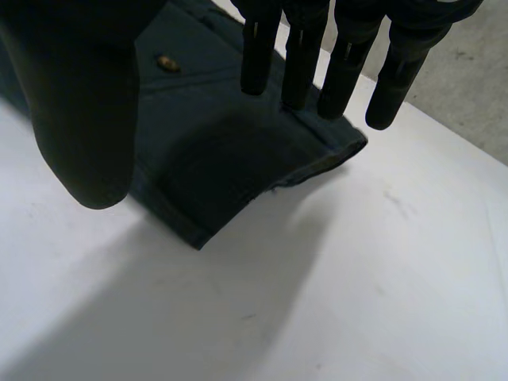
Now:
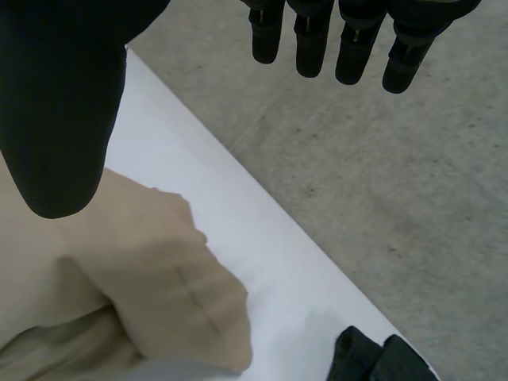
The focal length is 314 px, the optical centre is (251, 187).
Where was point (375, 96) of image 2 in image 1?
out of view
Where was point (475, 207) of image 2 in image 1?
out of view
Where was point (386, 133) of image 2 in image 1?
out of view
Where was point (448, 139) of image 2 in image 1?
out of view
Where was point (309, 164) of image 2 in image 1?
out of view
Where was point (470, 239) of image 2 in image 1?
out of view
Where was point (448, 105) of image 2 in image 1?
out of view
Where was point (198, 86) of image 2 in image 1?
out of view
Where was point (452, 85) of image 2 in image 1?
out of view
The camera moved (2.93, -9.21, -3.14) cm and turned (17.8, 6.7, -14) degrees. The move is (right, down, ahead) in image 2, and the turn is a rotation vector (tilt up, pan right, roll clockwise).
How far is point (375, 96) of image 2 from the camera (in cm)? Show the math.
Match in image 1: out of view, so can't triangulate
Depth: about 62.2 cm
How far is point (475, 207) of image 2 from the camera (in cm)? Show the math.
Match in image 1: out of view, so can't triangulate
Depth: about 56.1 cm
